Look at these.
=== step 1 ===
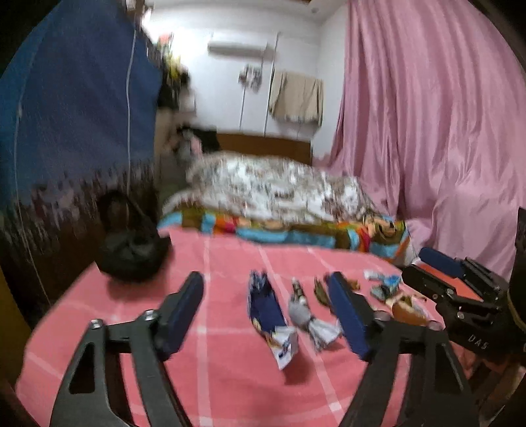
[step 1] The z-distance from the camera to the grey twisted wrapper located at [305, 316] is 7.8 inches.
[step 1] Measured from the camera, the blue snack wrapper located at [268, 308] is 8.3 inches away.
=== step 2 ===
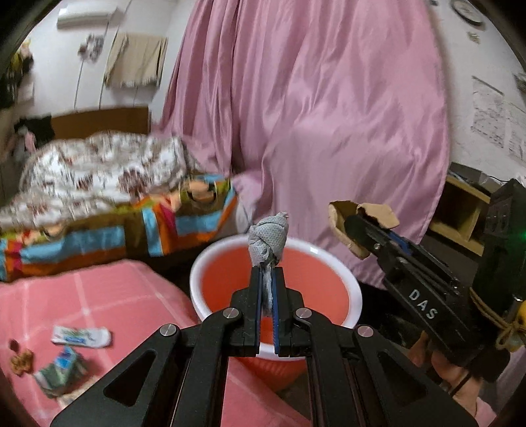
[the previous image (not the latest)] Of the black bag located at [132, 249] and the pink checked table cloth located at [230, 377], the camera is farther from the black bag.
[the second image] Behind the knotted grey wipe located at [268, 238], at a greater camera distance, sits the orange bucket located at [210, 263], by 8.4 inches.
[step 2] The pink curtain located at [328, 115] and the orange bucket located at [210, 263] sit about 20.6 inches from each other.
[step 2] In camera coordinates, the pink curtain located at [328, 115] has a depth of 20.8 inches.
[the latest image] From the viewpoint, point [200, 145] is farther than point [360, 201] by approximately 27.2 inches.
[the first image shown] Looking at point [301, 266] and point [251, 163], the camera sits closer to point [301, 266].
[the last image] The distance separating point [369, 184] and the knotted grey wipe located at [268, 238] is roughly 17.3 inches.
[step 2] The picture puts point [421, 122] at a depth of 14.3 inches.
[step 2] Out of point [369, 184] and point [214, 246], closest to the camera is point [214, 246].
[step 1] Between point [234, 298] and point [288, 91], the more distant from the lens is point [288, 91].
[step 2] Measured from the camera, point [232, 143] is 44.4 inches away.
